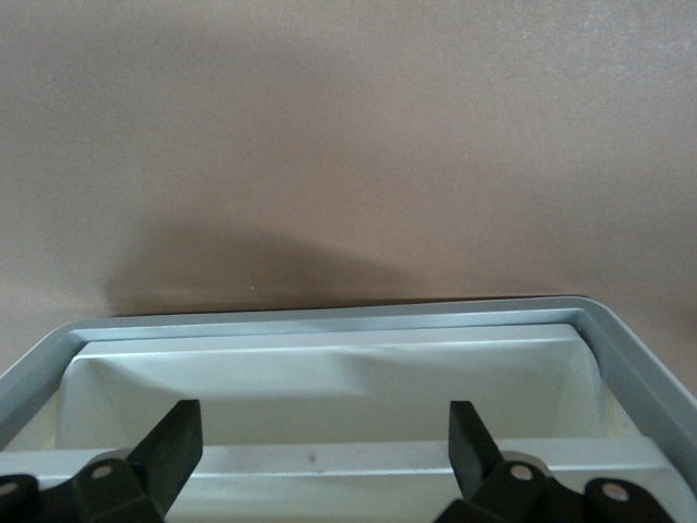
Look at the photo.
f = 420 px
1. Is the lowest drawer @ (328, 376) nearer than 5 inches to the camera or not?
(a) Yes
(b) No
b
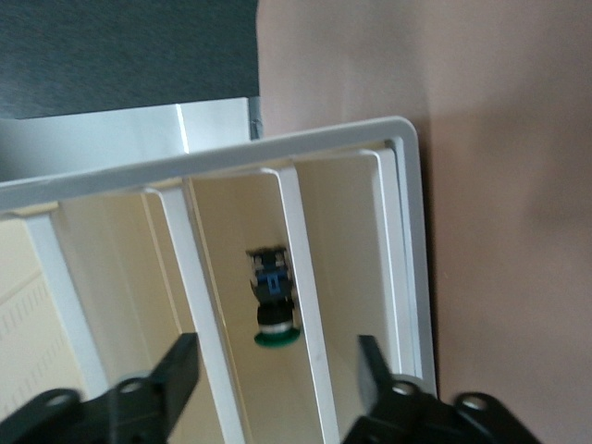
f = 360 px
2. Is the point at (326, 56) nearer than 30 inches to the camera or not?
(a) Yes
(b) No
a
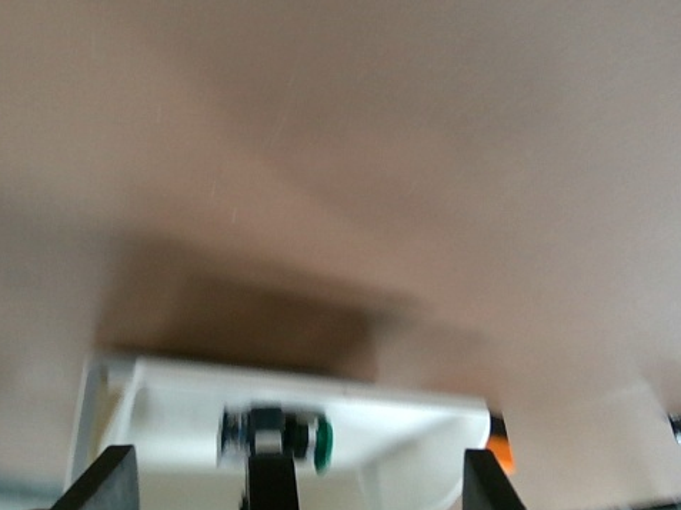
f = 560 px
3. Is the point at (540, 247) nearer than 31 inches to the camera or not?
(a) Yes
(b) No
a
